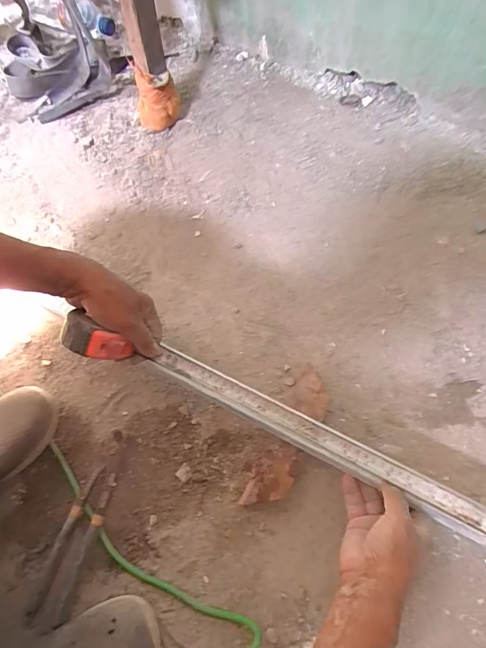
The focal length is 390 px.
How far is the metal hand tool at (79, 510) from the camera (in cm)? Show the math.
Edge pixels: (120, 431), (39, 632)
Physical size across the line of sight: about 27.3 cm
Size in pixels = sqrt((120 - 39)^2 + (632 - 431)^2) = 217 px
Depth = focal length * physical size / size in pixels = 390 * 27.3 / 217 = 49.1 cm
